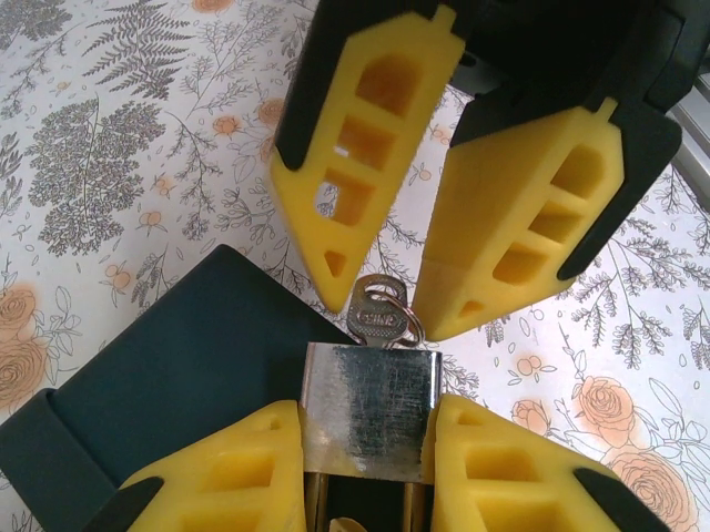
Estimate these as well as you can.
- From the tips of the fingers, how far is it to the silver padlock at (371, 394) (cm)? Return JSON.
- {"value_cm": 1.2}
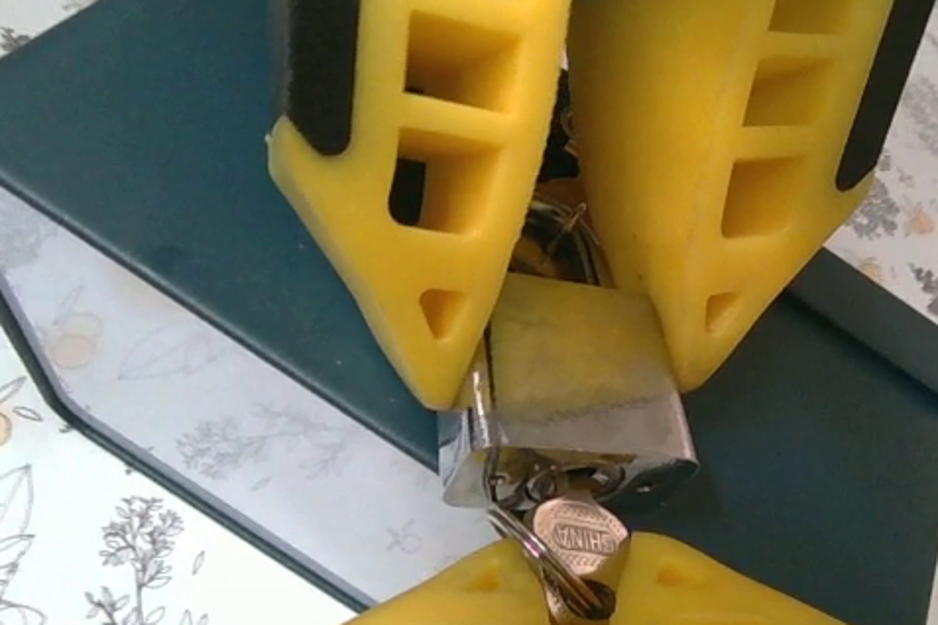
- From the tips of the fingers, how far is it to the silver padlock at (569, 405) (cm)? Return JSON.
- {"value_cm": 2.2}
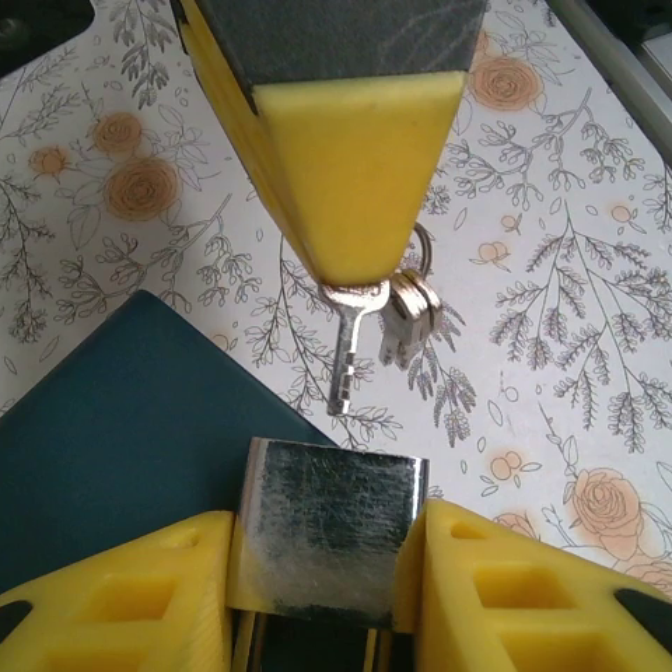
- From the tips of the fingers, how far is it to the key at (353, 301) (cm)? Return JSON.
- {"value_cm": 4.4}
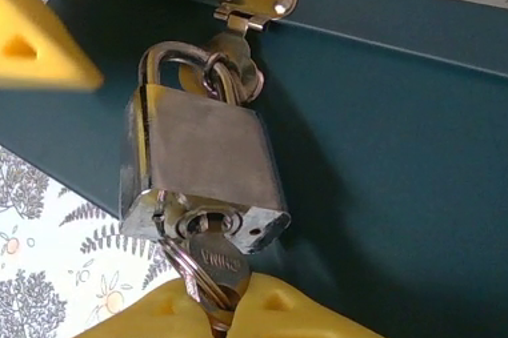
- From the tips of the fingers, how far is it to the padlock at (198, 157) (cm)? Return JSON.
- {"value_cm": 2.7}
